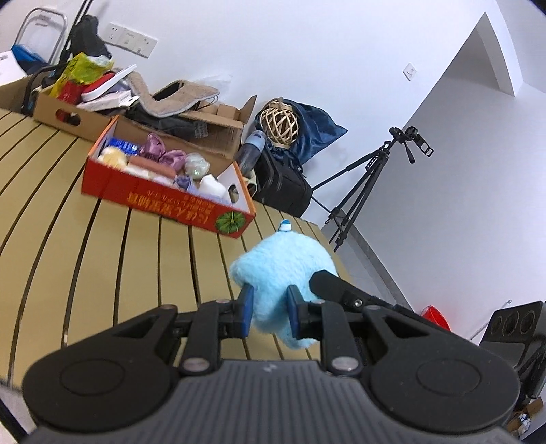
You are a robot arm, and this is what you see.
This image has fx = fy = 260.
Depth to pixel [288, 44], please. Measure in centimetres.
90.7 centimetres
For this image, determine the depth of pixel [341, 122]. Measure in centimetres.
122.8 centimetres
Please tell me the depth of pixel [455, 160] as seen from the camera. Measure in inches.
71.8 inches
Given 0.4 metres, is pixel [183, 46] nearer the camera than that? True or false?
false
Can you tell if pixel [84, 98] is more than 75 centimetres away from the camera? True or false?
false
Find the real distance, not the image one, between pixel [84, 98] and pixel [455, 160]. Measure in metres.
2.551 metres
